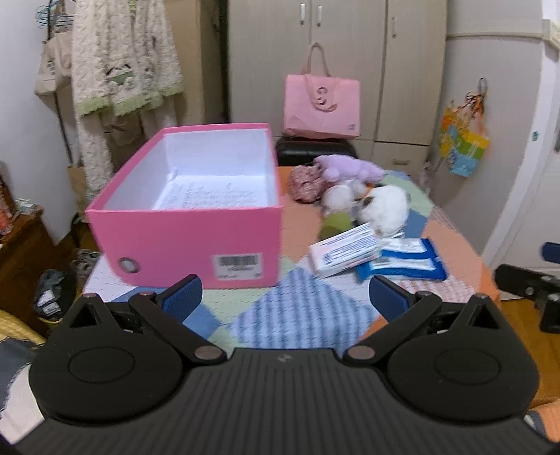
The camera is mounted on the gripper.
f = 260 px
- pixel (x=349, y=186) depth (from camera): 38.7 centimeters
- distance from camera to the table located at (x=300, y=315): 25.5 centimeters
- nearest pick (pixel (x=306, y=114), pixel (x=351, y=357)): pixel (x=351, y=357)
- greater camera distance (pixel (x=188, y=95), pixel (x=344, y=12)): pixel (x=188, y=95)
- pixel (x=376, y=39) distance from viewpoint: 91.2 centimeters
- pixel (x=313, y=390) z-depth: 4.6 centimeters
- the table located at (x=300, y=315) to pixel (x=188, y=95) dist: 122.2 centimeters
